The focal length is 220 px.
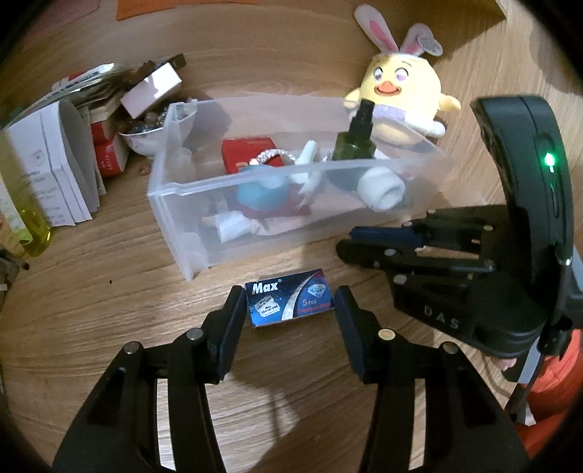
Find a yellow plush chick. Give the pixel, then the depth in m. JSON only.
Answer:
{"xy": [401, 91], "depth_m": 0.264}

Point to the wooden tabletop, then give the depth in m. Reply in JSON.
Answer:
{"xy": [109, 328], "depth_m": 0.108}

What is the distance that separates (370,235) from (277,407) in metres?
0.134

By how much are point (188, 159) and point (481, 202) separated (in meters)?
0.445

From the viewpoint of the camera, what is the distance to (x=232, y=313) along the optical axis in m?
0.092

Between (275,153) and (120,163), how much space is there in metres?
0.188

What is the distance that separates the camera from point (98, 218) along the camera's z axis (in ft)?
0.553

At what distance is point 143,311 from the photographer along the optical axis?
122 millimetres

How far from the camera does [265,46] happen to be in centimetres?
25.0

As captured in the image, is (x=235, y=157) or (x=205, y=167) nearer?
(x=235, y=157)

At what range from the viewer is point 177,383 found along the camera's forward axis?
4.9 centimetres

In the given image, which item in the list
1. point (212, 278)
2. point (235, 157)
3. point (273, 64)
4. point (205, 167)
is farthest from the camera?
point (273, 64)

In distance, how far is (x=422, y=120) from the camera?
0.258 metres

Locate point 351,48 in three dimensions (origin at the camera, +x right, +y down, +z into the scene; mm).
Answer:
(110, -344, 293)

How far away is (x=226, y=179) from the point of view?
0.332 ft

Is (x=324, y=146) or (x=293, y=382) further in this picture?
(x=324, y=146)

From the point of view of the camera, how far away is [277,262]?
165mm

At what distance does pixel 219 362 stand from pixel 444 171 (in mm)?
232

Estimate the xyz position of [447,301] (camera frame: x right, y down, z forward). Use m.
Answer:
(0.070, 0.030, 0.079)

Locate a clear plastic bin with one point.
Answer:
(299, 204)
